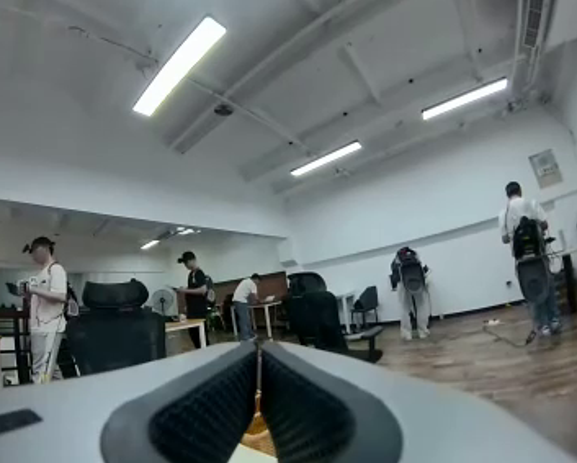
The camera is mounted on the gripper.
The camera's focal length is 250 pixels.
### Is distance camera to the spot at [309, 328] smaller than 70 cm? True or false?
false

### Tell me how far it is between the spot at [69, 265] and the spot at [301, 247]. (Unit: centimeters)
about 516.2 cm

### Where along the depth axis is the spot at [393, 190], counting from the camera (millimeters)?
about 4444 mm

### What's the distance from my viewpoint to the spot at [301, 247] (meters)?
about 5.521 m

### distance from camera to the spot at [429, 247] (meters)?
about 4.138 m

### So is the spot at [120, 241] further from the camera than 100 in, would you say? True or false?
true

